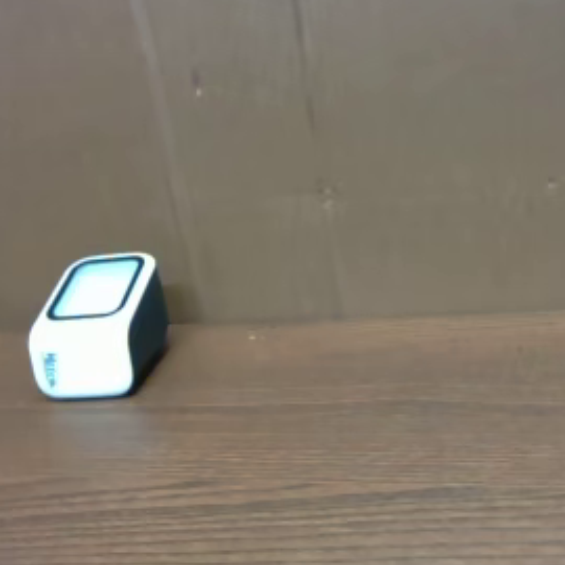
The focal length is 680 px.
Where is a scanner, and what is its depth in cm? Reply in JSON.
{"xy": [97, 325], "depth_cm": 55.4}
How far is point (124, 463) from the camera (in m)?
0.477
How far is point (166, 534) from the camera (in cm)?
40.2
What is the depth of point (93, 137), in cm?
64.1
